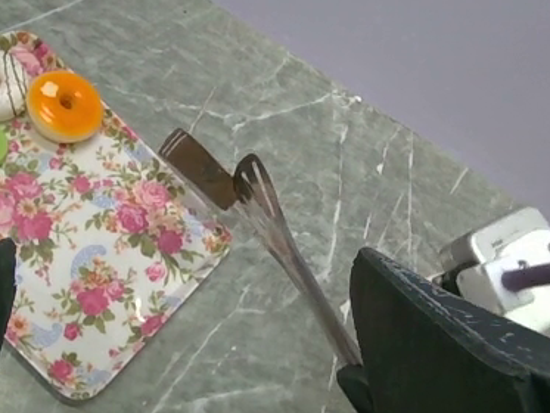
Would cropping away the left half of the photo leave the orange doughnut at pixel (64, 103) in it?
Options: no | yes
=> no
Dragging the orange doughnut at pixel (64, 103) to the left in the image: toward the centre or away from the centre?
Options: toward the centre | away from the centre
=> away from the centre
